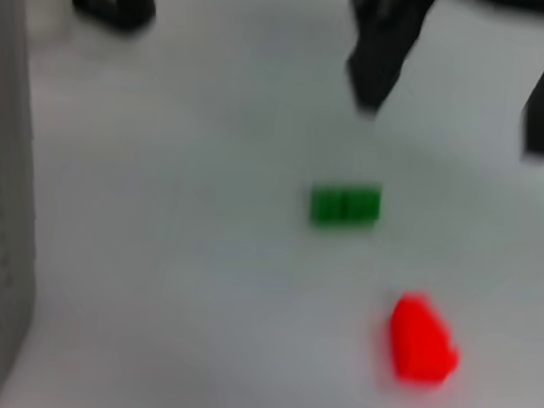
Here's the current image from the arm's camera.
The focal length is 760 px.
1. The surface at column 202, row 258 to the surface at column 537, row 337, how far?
14.7 centimeters
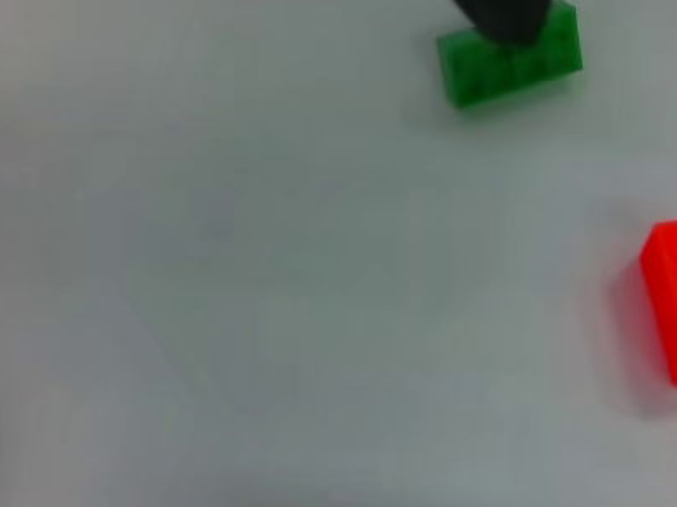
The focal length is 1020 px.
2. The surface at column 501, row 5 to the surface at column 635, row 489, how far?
13.0 centimeters
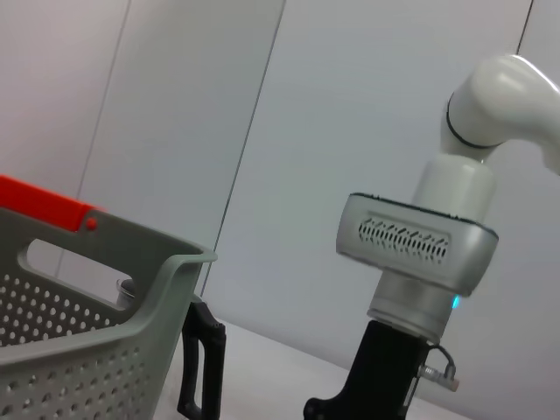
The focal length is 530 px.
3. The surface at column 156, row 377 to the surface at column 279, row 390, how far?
39.7 centimeters
